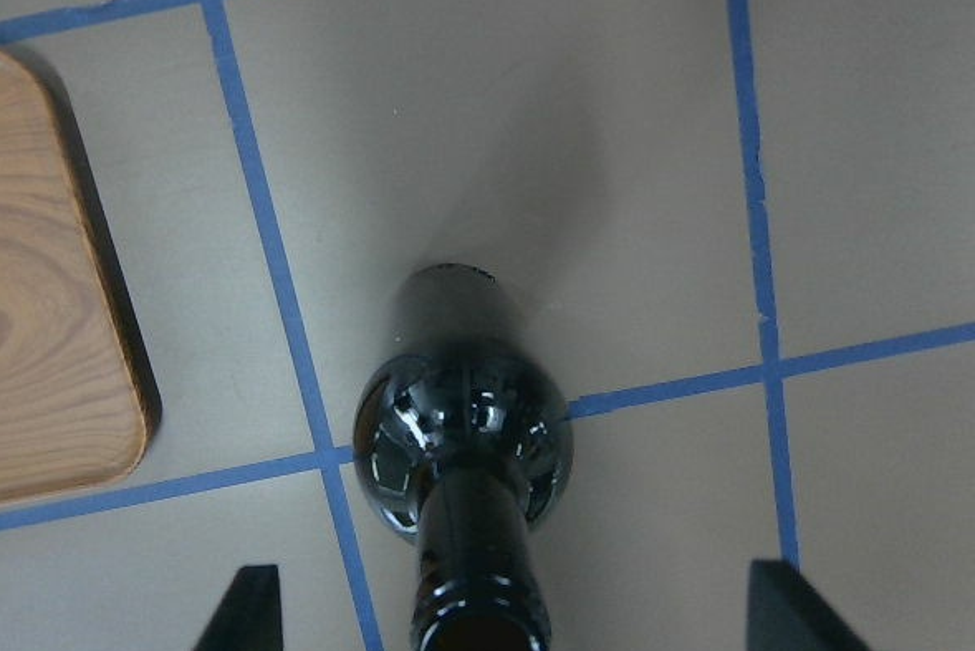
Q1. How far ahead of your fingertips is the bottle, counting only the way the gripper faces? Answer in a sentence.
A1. To be level with the bottle, the gripper must still advance 6.6 cm.

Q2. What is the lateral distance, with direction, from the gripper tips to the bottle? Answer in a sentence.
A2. Seen from the wrist camera, the bottle is offset from the fingertips by 0.9 cm to the left.

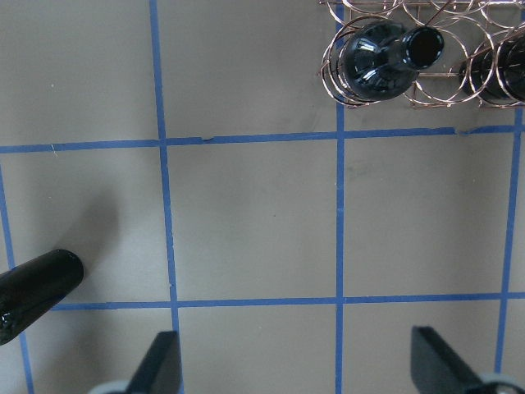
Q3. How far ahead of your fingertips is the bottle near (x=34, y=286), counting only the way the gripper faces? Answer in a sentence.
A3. To be level with the bottle near (x=34, y=286), the gripper must still advance 28.8 cm.

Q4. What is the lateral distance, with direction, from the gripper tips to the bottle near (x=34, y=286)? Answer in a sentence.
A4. Seen from the wrist camera, the bottle near (x=34, y=286) is offset from the fingertips by 28.9 cm to the left.

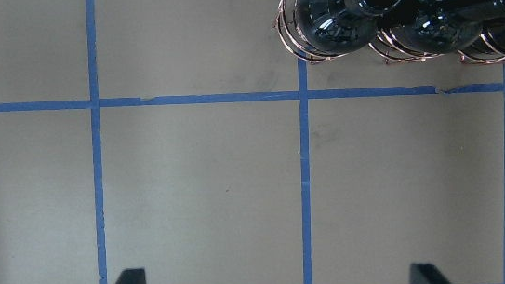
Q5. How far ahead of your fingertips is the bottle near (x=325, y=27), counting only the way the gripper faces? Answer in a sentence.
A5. To be level with the bottle near (x=325, y=27), the gripper must still advance 18.7 cm.

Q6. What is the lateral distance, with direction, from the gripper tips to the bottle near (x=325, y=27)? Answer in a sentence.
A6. Seen from the wrist camera, the bottle near (x=325, y=27) is offset from the fingertips by 5.1 cm to the right.

